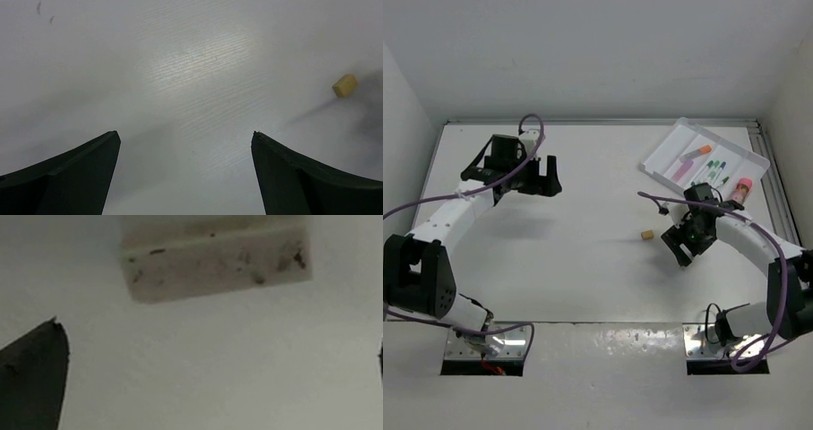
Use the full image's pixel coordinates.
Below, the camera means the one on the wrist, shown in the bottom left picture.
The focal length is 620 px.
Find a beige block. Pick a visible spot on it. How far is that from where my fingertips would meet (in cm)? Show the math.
Where the fingertips would meet: at (224, 334), depth ≈ 14.9 cm
Beige block: at (212, 242), depth ≈ 17.3 cm
Ahead = object depth - fingertip depth = 17.3 - 14.9 = 2.4 cm
Right of the fingertips ≈ -0.4 cm
Down from the fingertips ≈ -2.2 cm
Total distance = sqrt(ahead^2 + right^2 + down^2) = sqrt(2.4^2 + (-0.4)^2 + (-2.2)^2) = 3.3 cm
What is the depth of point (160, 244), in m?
0.17
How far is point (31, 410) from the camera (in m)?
0.12
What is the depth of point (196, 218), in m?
0.18
